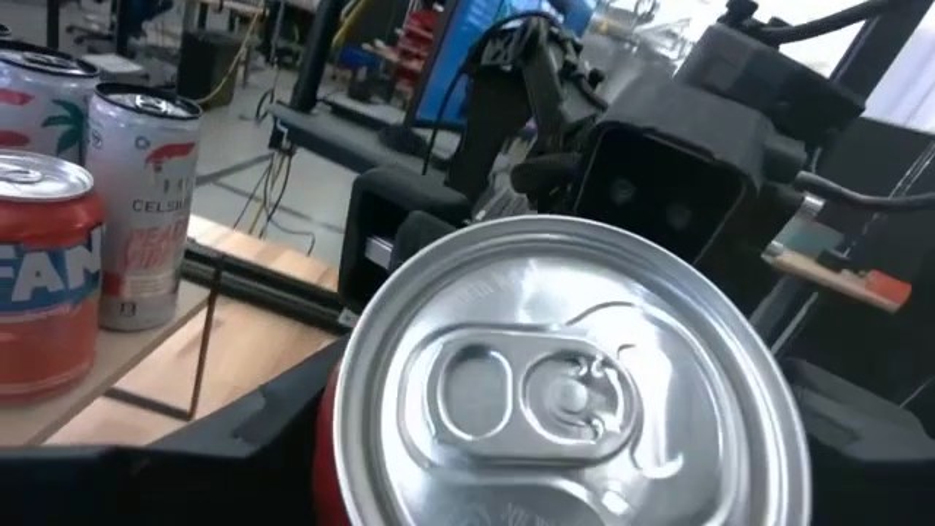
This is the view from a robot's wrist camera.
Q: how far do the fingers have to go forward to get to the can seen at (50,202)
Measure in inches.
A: 4.6
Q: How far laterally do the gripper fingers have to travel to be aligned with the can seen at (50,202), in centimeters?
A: 20.6 to the left
